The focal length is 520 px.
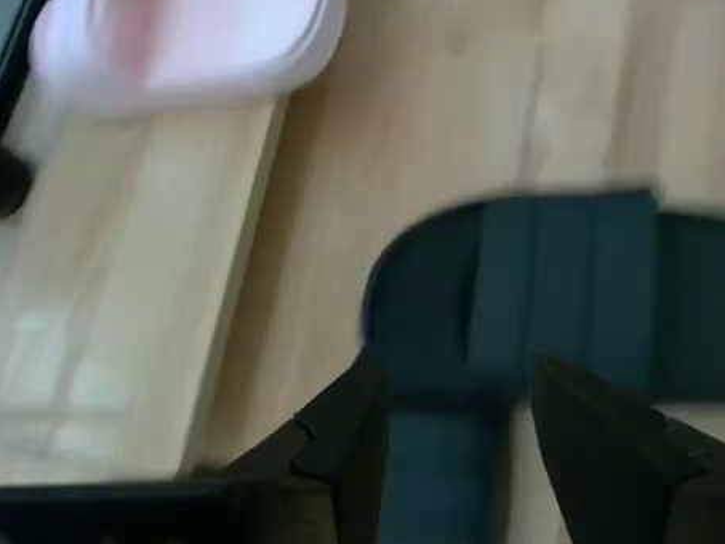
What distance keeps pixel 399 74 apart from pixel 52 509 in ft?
1.13

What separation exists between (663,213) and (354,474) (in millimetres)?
203

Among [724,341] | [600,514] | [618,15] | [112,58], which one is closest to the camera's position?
[600,514]

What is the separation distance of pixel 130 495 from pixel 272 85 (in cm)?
30.8

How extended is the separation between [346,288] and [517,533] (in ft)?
0.53

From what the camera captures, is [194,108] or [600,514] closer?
[600,514]

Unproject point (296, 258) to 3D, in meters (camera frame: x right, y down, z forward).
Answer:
(-0.041, -0.009, 0.337)

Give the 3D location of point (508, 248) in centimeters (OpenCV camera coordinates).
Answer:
(5.8, -0.9, 20.3)

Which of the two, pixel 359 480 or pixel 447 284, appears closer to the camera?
pixel 359 480

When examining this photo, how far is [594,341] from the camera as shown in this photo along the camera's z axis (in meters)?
0.18

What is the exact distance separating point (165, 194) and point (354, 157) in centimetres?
12.2

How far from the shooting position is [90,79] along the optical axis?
1.160 ft

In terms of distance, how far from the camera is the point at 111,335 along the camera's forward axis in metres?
0.32

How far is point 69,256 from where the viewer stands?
36.0 cm

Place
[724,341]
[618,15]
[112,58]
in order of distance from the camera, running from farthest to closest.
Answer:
[112,58]
[618,15]
[724,341]

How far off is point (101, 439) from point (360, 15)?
1.058ft

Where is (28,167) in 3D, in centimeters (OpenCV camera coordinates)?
(-29.1, -9.2, 48.0)

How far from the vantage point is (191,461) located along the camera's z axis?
28.2 centimetres

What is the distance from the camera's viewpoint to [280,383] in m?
0.32

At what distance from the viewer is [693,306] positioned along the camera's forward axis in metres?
0.20

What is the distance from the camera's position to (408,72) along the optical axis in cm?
34.2

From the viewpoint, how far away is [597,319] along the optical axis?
0.585 feet

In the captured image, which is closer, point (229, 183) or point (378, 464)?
point (378, 464)
